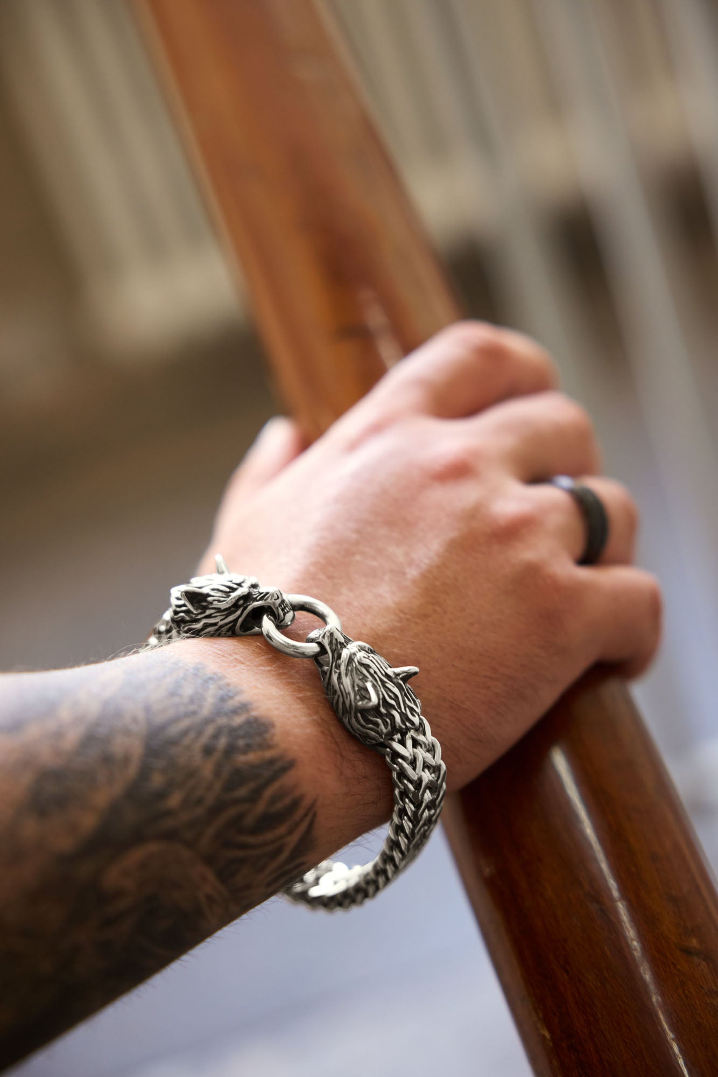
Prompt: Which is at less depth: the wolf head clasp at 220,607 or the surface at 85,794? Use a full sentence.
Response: Looking at the wolf head clasp at 220,607 and the surface at 85,794, what sits nearer the lens is the surface at 85,794.

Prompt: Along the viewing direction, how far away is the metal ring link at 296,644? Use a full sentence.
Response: The z-distance from the camera to the metal ring link at 296,644 is 10.7 in.

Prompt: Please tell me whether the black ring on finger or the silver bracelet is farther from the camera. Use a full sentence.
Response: In terms of distance to the camera, between the black ring on finger and the silver bracelet the larger belongs to the black ring on finger.

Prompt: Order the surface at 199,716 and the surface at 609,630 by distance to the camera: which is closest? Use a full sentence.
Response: From the camera's viewpoint, the closer of the surface at 199,716 and the surface at 609,630 is the surface at 199,716.

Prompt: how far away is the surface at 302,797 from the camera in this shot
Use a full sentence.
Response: From where the picture was taken, the surface at 302,797 is about 10.4 in away.

